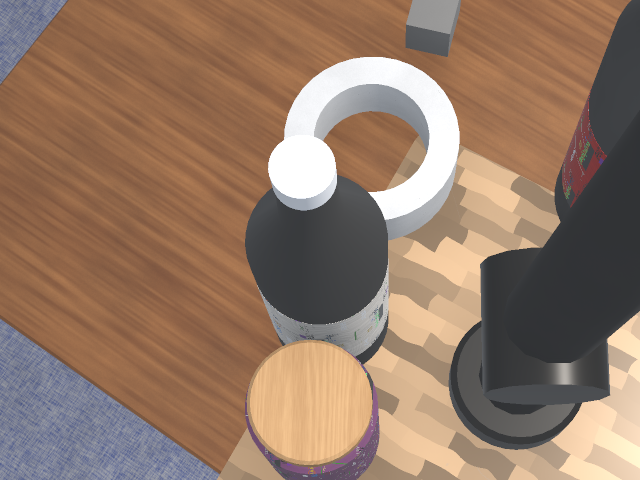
The image puts the bottle at (319, 252) at a depth of 62.9 cm.
Seen from the camera, the block at (432, 25) lies at a depth of 87.1 cm.
The jar at (314, 412) has a depth from the camera of 70.3 cm.
In camera coordinates, point (65, 415) has a depth of 148.6 cm.
Point (389, 238) sits 86.3 cm from the camera.
The distance between the camera and point (115, 155) comes out to 89.6 cm.
Comparing point (614, 228) and point (296, 357), the smaller distance from the camera belongs to point (614, 228).
